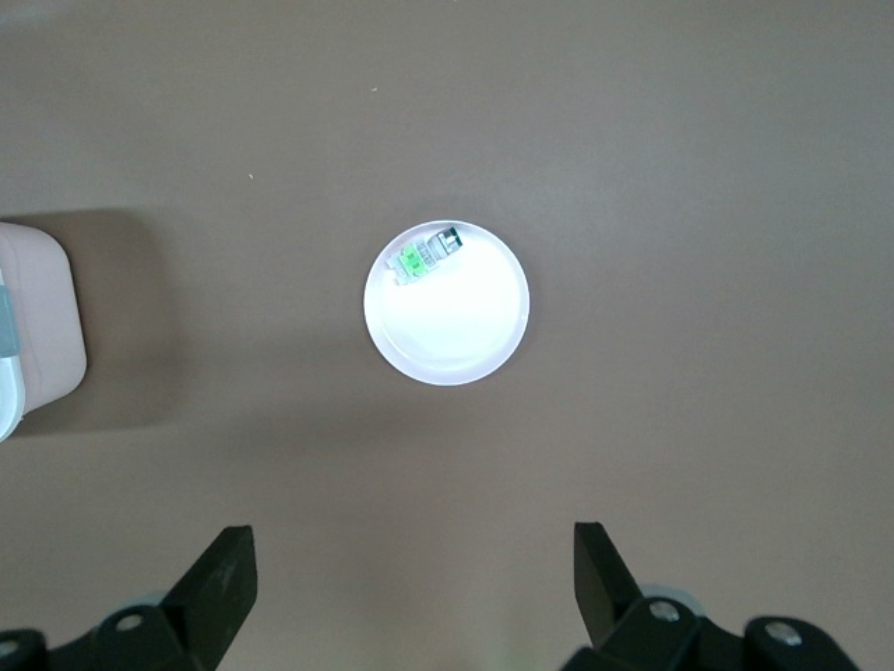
the small green-and-silver component tip-to-tip length (cm) = 8
estimated width of the small green-and-silver component (cm) = 4
depth at the small green-and-silver component (cm) = 58
